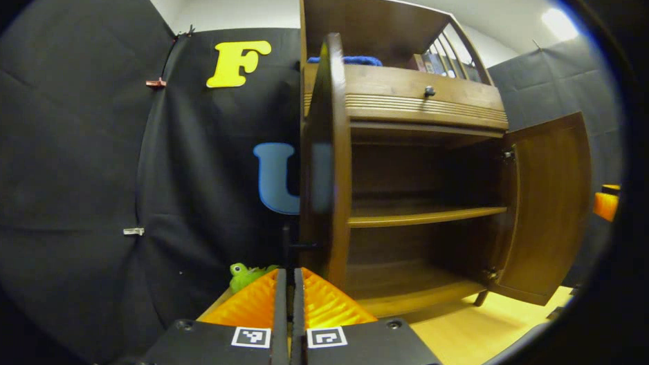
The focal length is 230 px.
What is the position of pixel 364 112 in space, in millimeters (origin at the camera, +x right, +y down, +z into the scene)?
(88, -162, 434)

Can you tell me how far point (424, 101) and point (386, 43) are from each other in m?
0.604

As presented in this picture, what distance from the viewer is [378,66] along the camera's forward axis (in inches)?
17.73

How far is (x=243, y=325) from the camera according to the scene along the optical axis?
0.069 m

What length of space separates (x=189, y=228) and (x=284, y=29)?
1.269 meters

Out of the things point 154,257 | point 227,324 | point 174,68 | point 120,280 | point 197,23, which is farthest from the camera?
point 197,23

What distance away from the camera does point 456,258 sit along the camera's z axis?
2.214 ft

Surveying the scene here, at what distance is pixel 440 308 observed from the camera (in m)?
0.449

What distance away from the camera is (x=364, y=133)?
1.720 feet

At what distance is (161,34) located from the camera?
616 millimetres

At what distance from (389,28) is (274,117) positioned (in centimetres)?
67.6

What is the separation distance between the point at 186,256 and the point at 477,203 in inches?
43.53

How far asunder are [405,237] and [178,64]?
4.432ft

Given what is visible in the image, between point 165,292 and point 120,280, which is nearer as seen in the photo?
point 120,280

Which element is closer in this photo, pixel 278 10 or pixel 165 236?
pixel 165 236

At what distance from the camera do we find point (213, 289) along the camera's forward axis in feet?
2.551

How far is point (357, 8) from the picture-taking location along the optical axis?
58.7cm

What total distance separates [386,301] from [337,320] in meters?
0.581

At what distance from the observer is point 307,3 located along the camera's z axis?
1.832ft

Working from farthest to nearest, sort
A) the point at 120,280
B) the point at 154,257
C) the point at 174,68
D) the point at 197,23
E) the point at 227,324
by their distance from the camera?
1. the point at 197,23
2. the point at 174,68
3. the point at 154,257
4. the point at 120,280
5. the point at 227,324

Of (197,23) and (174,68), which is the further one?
(197,23)

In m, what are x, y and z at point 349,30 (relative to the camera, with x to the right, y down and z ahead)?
(0.136, -0.711, 0.716)

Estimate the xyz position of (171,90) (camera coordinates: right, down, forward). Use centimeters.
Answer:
(-67.8, -47.1, 74.5)
